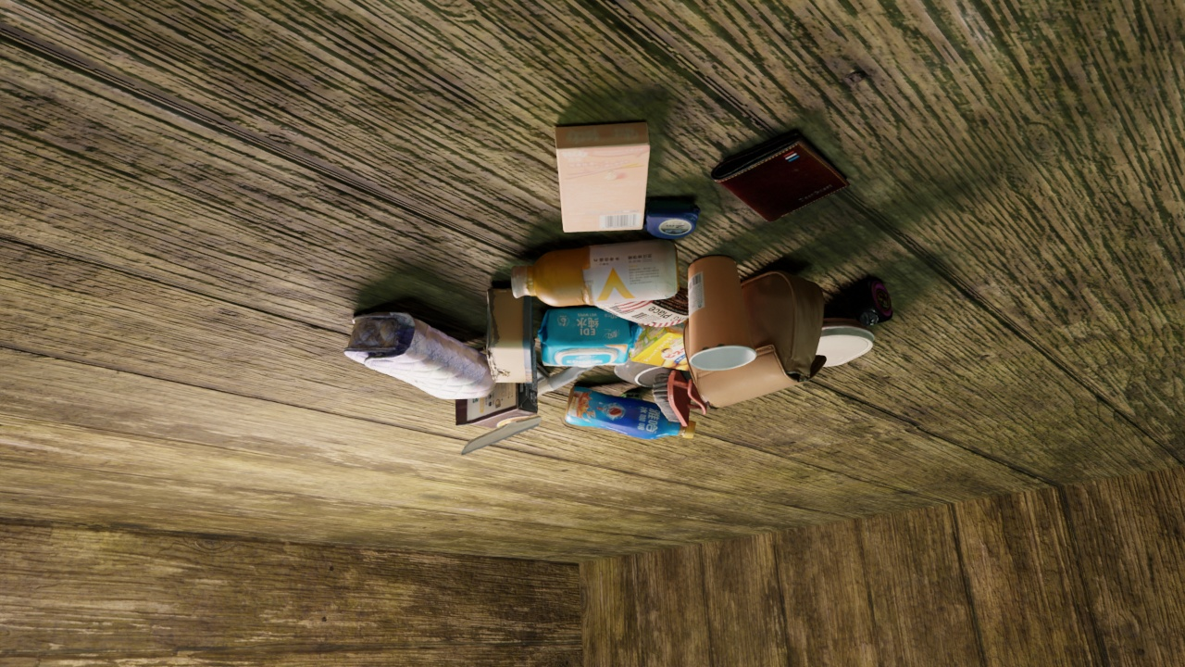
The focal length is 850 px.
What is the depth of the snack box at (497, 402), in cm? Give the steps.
Endpoints: (455, 405), (537, 404)
Actual size ≈ 11.9 cm
Apparent size = √((537 − 455)² + (405 − 404)²) = 82 px
Depth = focal length × actual size / apparent size = 850 × 11.9 / 82 = 123.4 cm
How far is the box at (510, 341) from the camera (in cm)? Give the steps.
Endpoints: (510, 288), (510, 382)
Actual size ≈ 12.2 cm
Apparent size = 382 − 288 = 94 px
Depth = focal length × actual size / apparent size = 850 × 12.2 / 94 = 110.3 cm
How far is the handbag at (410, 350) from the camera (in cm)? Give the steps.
Endpoints: (353, 325), (493, 386)
Actual size ≈ 20.8 cm
Apparent size = √((493 − 353)² + (386 − 325)²) = 153 px
Depth = focal length × actual size / apparent size = 850 × 20.8 / 153 = 115.6 cm
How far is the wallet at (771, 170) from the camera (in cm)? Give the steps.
Endpoints: (711, 172), (848, 184)
Actual size ≈ 13.7 cm
Apparent size = √((848 − 711)² + (184 − 172)²) = 138 px
Depth = focal length × actual size / apparent size = 850 × 13.7 / 138 = 84.4 cm
